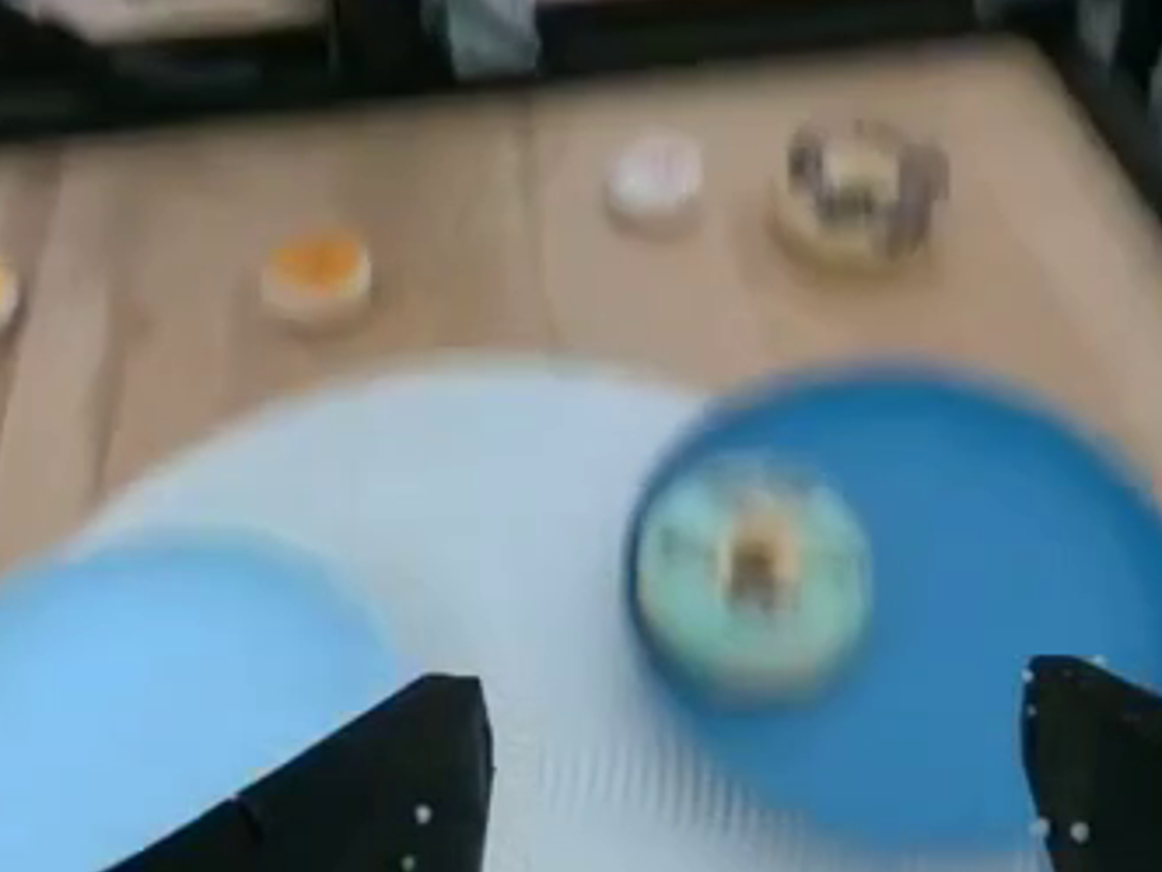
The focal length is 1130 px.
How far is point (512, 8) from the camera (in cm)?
59.8
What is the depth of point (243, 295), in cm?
52.5
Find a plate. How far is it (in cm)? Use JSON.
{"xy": [162, 660], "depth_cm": 39.9}
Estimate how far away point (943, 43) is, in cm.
64.6
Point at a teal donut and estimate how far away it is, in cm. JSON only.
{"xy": [754, 558], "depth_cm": 38.2}
